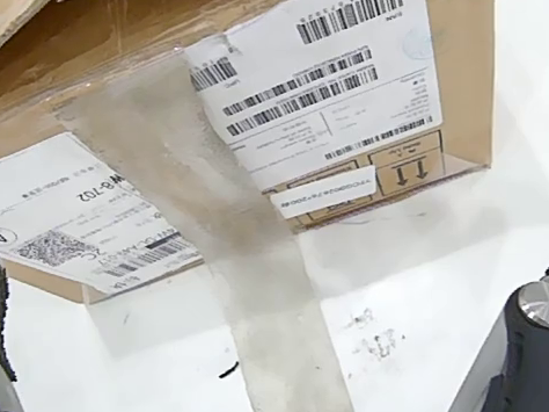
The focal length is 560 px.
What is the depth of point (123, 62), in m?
0.162
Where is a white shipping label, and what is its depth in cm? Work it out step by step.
Location: (359, 183)
Edge pixels: (275, 207), (376, 178)
Span in pixels = √((376 - 275)² + (207 - 178)²) = 105 px
Actual span ≈ 4.8 cm
Depth = focal length · actual span / span in pixels = 560 · 4.8 / 105 = 25.6 cm
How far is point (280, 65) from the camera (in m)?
0.177
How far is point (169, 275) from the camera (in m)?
0.300
